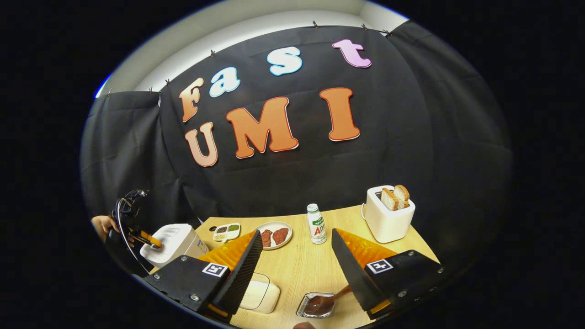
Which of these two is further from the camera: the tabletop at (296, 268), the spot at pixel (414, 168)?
spot at pixel (414, 168)
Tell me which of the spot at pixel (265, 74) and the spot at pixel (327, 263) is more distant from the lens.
spot at pixel (265, 74)
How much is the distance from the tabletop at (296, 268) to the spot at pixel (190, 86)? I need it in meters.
1.262
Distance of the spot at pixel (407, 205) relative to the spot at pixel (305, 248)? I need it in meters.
0.383
